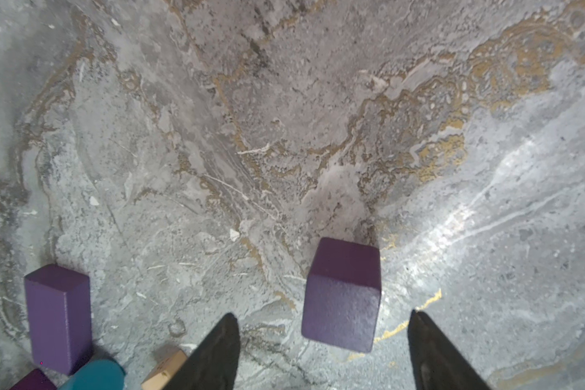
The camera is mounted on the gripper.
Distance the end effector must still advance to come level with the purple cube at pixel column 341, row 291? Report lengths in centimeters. 1.5 centimeters.
